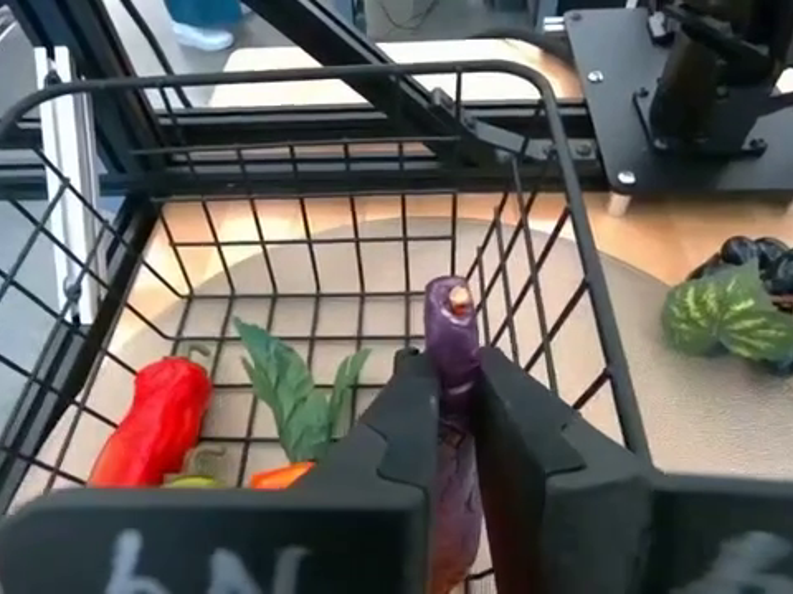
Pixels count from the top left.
> Scanning sideways across the image, starting from which edge, right or left, would the green leaf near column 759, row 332 turn up sooner?
[A] right [B] left
[A] right
> A person faces the camera. To push the red pepper near column 152, row 438 toward the green leaf, which way should they slide it, their right or left?
[A] left [B] right
[A] left
> If this image were a map with north pointing up, which of the green leaf or the red pepper near column 152, row 438 would lie further north?
[A] the red pepper [B] the green leaf
[B] the green leaf
> Trimming the image from the bottom edge upward, which of the red pepper near column 152, row 438 or the green leaf stays visible longer?
[A] the red pepper [B] the green leaf
[B] the green leaf
